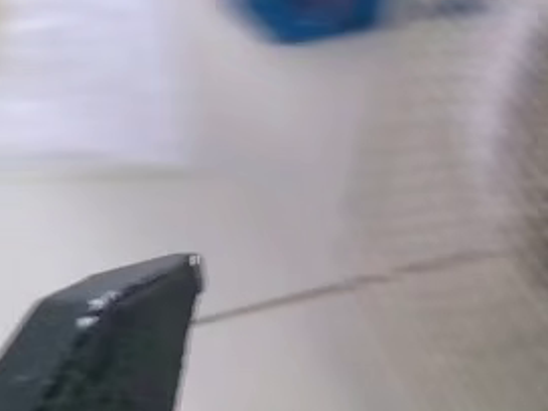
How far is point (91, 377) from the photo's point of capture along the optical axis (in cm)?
7.2

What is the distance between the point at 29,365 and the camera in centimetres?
7.1

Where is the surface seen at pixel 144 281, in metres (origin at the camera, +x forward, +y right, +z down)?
(0.085, -0.013, 0.008)

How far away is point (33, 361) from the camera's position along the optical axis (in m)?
0.071

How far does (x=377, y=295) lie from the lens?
0.359m

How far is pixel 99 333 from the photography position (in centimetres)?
7.4

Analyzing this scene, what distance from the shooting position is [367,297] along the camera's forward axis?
0.357 metres

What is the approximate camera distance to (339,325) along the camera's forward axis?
0.344 m

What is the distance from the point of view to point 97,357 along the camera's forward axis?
7.3 centimetres

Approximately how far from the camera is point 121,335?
0.078 meters

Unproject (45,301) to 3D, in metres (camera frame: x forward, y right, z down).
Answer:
(0.082, -0.022, 0.009)

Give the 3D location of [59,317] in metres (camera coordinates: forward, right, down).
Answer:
(0.077, -0.019, 0.010)
